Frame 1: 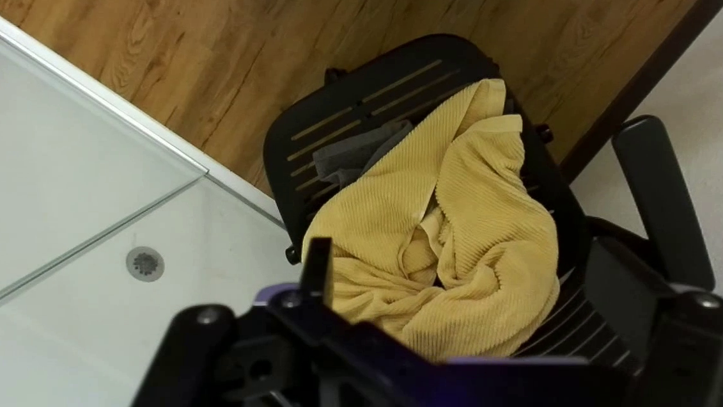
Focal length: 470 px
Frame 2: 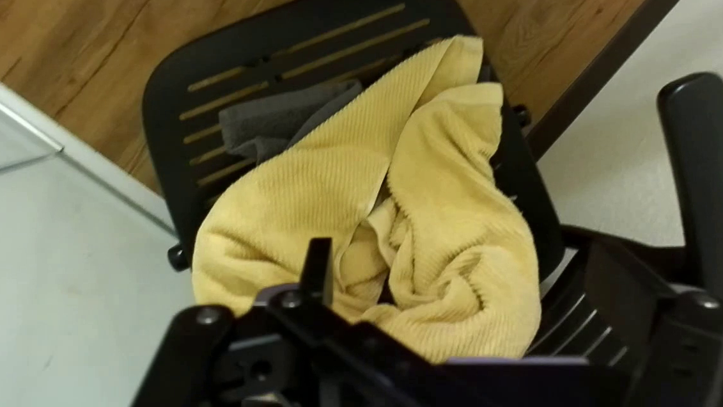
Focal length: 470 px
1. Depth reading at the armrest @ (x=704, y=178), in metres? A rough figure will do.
0.39 metres
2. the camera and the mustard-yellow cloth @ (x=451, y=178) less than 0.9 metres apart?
yep
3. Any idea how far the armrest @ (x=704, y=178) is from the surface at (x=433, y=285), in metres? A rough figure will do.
0.27 metres
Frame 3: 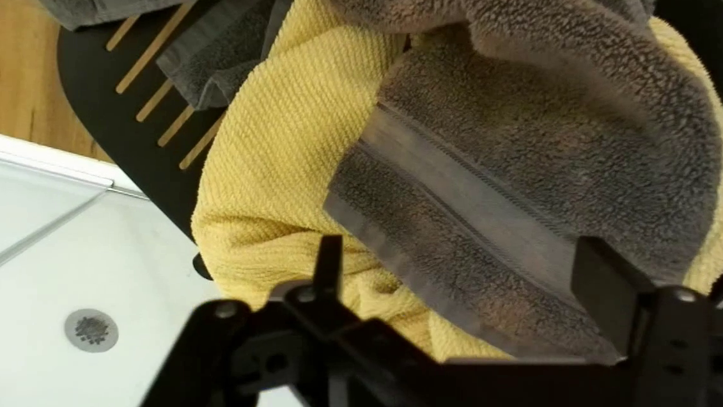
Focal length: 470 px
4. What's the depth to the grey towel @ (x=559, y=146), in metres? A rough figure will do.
0.23 metres
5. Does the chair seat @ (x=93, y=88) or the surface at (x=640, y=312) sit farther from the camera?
the chair seat @ (x=93, y=88)
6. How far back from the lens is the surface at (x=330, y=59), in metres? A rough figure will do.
0.34 metres
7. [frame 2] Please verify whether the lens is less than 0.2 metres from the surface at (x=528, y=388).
yep
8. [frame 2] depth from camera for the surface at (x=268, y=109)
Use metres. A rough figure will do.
0.55 metres
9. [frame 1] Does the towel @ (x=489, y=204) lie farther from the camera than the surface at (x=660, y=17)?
nope
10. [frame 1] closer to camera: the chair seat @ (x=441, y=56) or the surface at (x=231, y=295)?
the chair seat @ (x=441, y=56)
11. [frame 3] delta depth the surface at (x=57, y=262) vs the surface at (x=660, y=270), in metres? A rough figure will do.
0.76 metres
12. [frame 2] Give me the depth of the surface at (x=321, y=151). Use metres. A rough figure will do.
0.52 metres
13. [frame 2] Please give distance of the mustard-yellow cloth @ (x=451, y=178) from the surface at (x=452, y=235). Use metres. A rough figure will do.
0.07 metres
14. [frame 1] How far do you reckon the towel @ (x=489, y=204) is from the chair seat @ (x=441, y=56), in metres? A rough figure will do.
0.24 metres
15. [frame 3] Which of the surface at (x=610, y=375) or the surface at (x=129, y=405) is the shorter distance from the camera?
the surface at (x=610, y=375)
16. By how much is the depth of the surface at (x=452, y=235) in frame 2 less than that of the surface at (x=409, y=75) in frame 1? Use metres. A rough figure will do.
0.19 metres
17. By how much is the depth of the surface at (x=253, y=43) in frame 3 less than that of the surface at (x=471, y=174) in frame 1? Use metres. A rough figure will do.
0.36 metres
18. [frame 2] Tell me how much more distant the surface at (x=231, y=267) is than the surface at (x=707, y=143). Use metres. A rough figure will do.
0.12 metres
